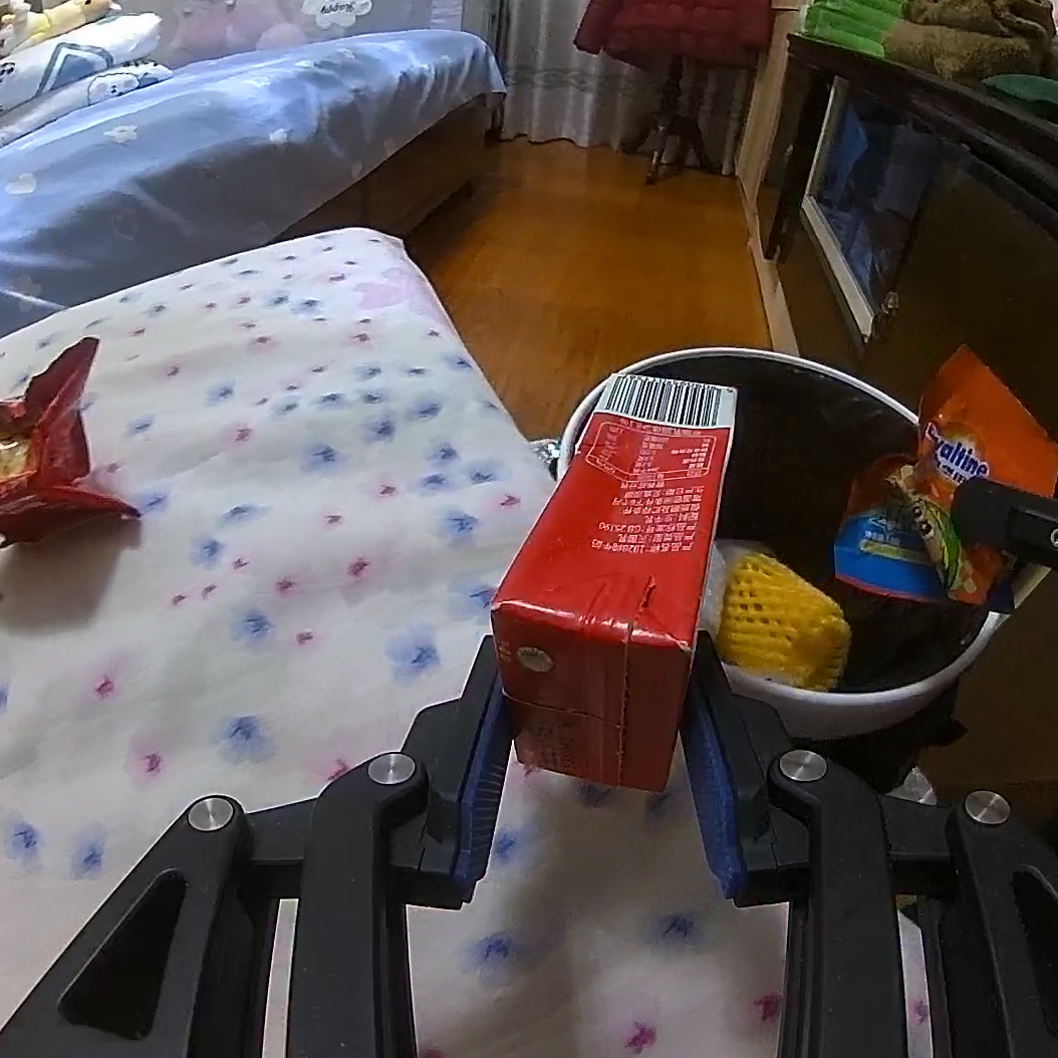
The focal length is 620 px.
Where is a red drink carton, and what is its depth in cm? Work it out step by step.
Position in the image: (595, 605)
Edges: (516, 558), (701, 592)
Apparent size = √((701 − 516)² + (592 − 558)²) = 188 px
Physical size ≈ 2.9 cm
Depth = focal length × physical size / apparent size = 620 × 2.9 / 188 = 9.6 cm
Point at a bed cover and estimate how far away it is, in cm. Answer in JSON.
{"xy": [199, 166], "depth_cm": 52.4}
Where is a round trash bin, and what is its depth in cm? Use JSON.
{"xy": [813, 425], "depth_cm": 31.8}
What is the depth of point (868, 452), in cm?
31.0
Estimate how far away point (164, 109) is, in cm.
49.9
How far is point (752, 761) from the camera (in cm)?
7.7
